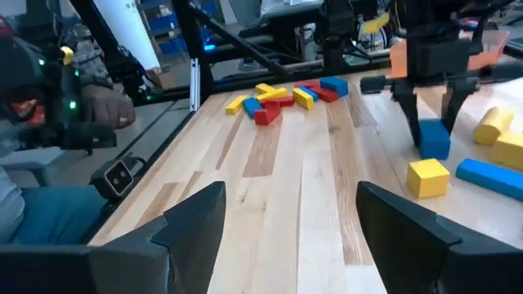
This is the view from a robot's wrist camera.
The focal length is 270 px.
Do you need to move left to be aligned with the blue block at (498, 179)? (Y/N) N
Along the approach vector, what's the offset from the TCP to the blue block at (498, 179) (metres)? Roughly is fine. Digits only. 0.15
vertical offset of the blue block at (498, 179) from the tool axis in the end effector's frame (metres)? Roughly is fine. down: 0.07
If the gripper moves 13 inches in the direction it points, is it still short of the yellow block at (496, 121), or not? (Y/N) N
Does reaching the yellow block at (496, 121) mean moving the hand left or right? right
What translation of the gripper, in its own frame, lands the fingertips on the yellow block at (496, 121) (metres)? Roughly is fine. right: 0.29, down: 0.03, forward: 0.23
